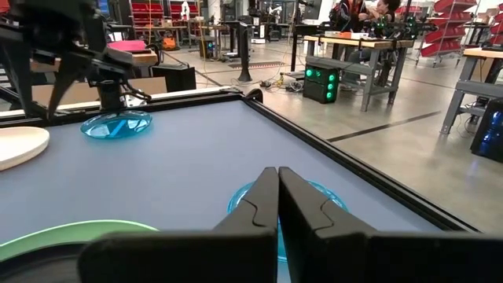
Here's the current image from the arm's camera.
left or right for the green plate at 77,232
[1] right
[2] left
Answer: 2
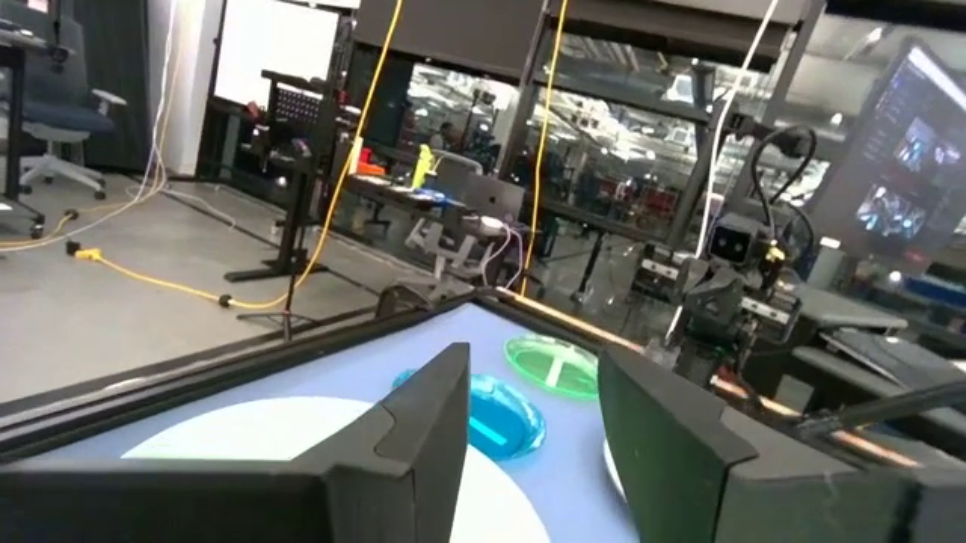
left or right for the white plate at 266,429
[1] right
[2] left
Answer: 2
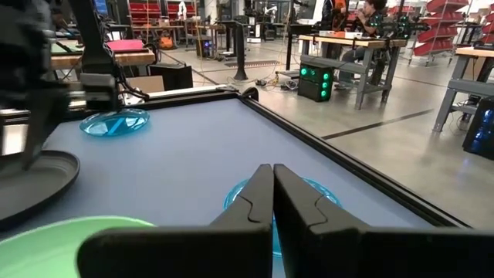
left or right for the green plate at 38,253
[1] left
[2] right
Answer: 1
